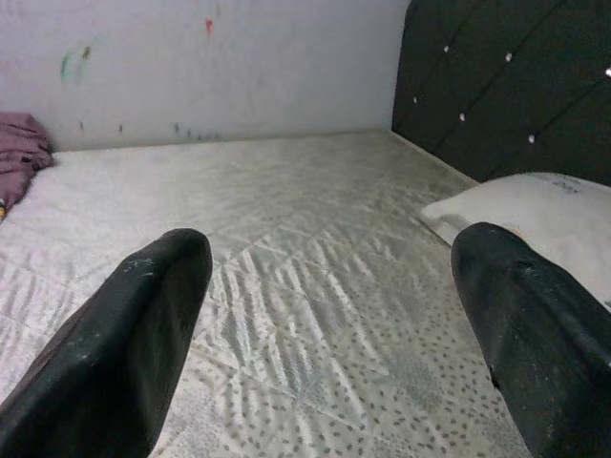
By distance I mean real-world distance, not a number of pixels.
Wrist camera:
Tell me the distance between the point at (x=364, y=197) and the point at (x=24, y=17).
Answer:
107.4 cm
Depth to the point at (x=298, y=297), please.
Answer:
67.0 cm
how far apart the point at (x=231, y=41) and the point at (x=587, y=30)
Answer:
96.7 cm
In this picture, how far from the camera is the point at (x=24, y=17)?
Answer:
109.1 cm
